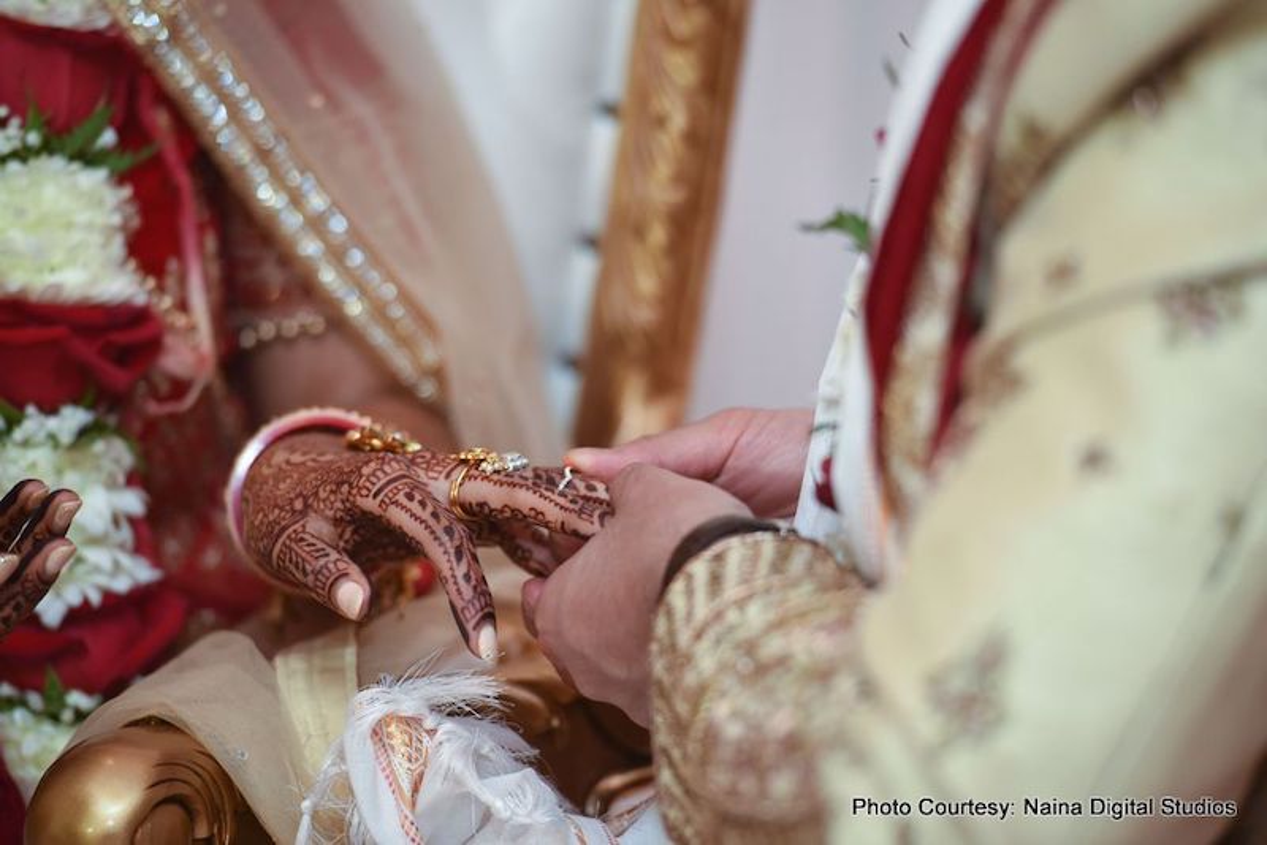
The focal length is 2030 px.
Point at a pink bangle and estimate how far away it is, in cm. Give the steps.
Location: (268, 440)
Edges: (225, 505), (341, 409)
Span in the image = sqrt((341 - 225)**2 + (505 - 409)**2) = 151 px
Physical span ~ 6.1 cm
Depth = focal length * physical span / span in the image = 2030 * 6.1 / 151 = 82.0 cm
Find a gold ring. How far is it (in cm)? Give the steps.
Location: (485, 467)
Edges: (448, 496), (518, 453)
Span in the image = sqrt((518 - 448)**2 + (496 - 453)**2) = 82 px
Physical span ~ 3.1 cm
Depth = focal length * physical span / span in the image = 2030 * 3.1 / 82 = 76.7 cm
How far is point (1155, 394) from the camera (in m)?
0.538
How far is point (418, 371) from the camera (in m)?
0.956
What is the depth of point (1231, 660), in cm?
55.6
